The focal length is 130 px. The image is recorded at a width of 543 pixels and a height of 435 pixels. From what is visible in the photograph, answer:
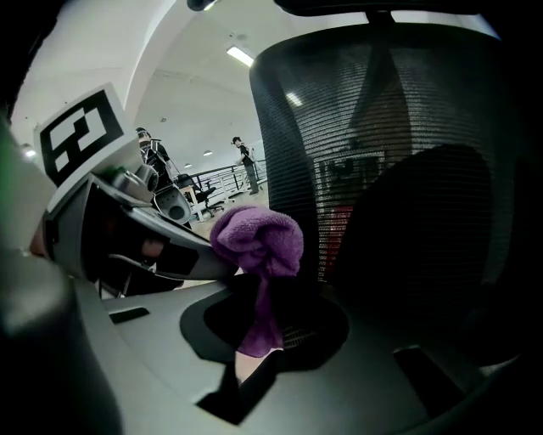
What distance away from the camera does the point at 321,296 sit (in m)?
0.062

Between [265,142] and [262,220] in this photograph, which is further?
[265,142]

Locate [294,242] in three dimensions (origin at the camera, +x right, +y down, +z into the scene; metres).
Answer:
(0.020, 0.020, 0.089)

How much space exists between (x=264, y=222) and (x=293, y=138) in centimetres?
9.6

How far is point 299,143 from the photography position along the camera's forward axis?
0.117 metres

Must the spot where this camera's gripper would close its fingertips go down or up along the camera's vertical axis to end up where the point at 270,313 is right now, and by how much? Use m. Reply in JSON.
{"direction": "down", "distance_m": 0.031}

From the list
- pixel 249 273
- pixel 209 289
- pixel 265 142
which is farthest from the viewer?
pixel 265 142

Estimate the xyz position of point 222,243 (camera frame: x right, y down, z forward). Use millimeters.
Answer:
(-31, 20, 86)

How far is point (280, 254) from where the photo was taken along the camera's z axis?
0.088 m

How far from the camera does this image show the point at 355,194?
9.2 centimetres

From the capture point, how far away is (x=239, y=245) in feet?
0.280

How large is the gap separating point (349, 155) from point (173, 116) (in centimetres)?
460.1

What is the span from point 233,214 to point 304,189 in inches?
2.71

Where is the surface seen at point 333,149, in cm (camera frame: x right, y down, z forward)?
(5.9, -5.8, 9.9)

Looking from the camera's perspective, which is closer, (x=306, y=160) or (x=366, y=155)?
(x=366, y=155)

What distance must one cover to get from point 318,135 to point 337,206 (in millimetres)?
70

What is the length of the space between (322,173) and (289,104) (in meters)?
0.092

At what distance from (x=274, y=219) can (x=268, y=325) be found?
95 millimetres

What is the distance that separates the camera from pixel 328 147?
3.99 inches

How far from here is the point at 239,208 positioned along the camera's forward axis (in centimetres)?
9.7

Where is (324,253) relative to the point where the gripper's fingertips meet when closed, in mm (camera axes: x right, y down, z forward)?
(59, -17, 2)

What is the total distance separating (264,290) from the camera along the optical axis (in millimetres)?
94

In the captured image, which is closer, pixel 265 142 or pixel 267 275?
pixel 267 275

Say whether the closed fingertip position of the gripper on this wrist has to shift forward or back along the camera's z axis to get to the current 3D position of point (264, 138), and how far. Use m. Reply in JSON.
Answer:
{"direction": "forward", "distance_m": 0.035}

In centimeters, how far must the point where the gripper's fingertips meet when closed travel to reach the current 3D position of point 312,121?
15.5

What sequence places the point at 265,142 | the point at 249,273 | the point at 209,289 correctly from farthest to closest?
the point at 265,142
the point at 249,273
the point at 209,289

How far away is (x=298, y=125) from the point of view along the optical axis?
11.6 cm
